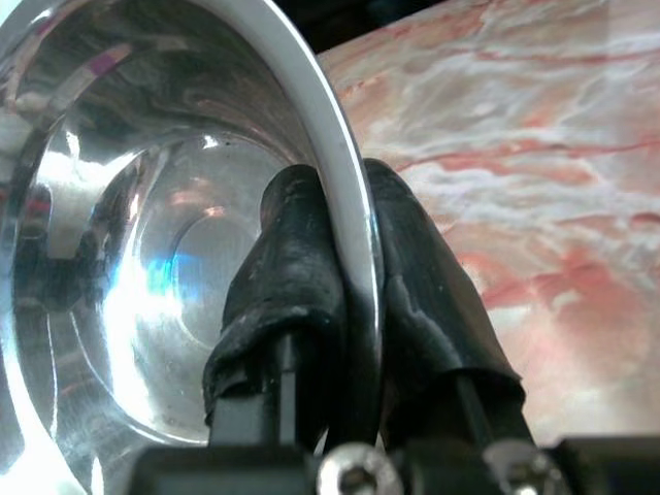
**I'm checking: pixel 51,206 further than 30 cm from the camera?**
No.

**How far apart, point to point, are pixel 55,221 and pixel 176,258 (centimetres)?**
~4 cm.

**Can you tell how far pixel 493,251 is from the camera (centimetres)?**
~24 cm.

**How far away does pixel 107,67 sit from the point where this was shot (centimetres)?**
~12 cm.

